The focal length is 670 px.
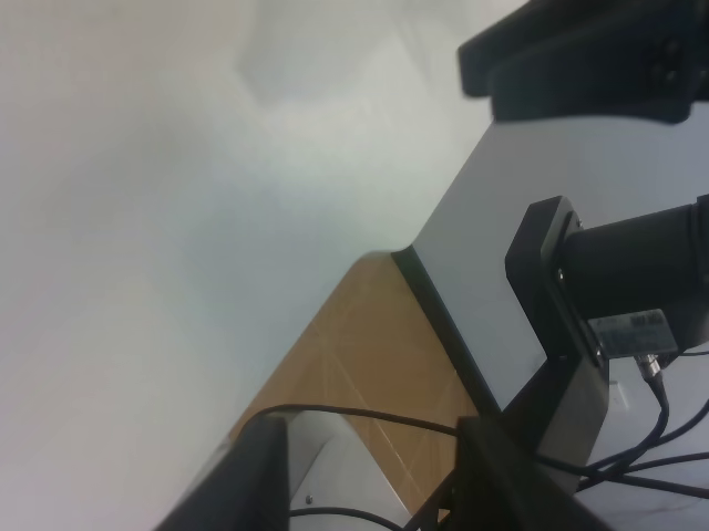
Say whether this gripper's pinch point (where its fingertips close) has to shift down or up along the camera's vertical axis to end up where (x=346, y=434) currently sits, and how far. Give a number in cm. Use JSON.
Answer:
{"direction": "down", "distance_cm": 10.7}

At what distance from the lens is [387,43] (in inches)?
15.95

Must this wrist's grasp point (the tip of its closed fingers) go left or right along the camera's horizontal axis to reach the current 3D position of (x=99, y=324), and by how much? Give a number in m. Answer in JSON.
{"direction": "left", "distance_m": 0.095}

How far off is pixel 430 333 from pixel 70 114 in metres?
1.45

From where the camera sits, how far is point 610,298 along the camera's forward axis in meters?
0.45

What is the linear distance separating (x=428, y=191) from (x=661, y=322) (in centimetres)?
17.8

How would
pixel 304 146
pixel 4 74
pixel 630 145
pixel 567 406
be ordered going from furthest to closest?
pixel 630 145, pixel 567 406, pixel 304 146, pixel 4 74

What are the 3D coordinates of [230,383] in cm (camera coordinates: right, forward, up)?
(-5.3, 27.7, -4.7)

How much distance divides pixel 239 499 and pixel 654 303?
15.68 inches

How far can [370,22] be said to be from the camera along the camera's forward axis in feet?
1.29

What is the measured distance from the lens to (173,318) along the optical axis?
0.26m

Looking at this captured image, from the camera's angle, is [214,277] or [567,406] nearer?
[214,277]

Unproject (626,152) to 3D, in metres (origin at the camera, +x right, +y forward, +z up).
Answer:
(0.406, 1.035, 0.180)

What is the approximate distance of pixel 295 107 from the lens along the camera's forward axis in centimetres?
33.3

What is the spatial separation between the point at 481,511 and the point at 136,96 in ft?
0.71

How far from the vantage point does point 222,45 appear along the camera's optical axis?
30.1cm

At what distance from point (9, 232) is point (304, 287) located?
0.13 meters

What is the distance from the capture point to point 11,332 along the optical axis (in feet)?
0.70

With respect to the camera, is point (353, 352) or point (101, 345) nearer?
point (101, 345)

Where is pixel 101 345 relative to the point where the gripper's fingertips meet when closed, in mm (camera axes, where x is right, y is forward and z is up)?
(-94, 113, 4)

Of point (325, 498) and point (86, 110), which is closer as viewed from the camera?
point (86, 110)

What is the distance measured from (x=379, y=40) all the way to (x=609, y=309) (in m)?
0.23

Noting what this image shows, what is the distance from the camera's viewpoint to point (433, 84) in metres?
0.44

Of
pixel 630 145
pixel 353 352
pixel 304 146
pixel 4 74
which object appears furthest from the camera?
pixel 353 352

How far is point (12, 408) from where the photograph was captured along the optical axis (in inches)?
8.29

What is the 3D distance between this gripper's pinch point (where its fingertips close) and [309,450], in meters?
0.41

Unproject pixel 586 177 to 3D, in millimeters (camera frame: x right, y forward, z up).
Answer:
(363, 1085, 148)
